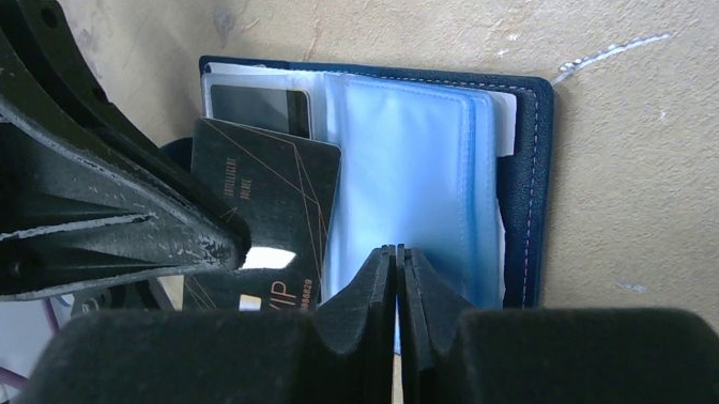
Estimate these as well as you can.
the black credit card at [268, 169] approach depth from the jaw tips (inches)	1.6
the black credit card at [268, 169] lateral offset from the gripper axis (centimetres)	left by 4.8
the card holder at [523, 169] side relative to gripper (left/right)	right
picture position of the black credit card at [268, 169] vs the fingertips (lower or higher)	higher
